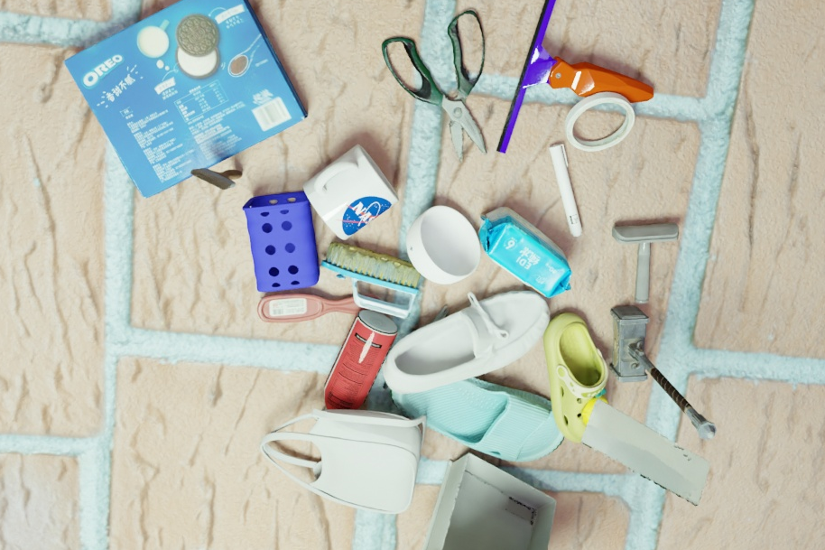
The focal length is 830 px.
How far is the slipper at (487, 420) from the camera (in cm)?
117.5
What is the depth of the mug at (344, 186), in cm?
106.9
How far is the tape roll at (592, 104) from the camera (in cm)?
110.3
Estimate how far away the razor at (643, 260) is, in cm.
116.8
